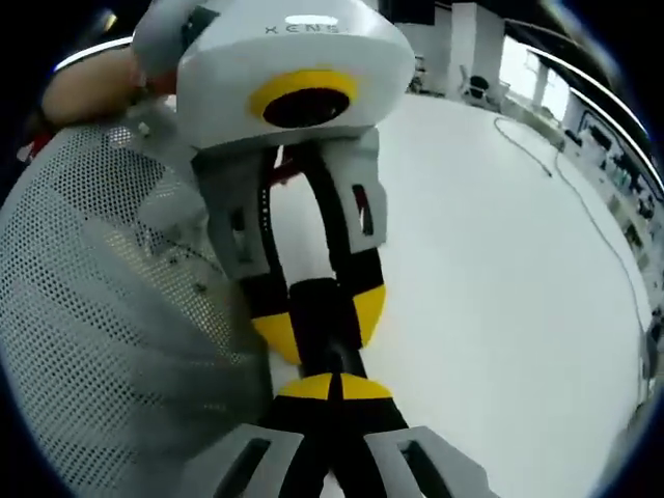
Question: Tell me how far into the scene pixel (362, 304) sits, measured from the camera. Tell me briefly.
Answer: Roughly 12.7 centimetres.

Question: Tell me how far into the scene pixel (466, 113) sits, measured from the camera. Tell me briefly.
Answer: Roughly 47.4 centimetres.

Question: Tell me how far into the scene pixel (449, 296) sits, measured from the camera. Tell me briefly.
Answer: Roughly 16.6 centimetres.

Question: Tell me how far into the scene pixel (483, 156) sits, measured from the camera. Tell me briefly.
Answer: Roughly 30.4 centimetres.

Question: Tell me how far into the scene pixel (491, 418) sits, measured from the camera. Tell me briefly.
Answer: Roughly 10.5 centimetres.

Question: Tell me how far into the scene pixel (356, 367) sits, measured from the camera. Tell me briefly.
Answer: Roughly 13.3 centimetres.

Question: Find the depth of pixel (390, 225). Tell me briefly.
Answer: 21.0 centimetres from the camera.

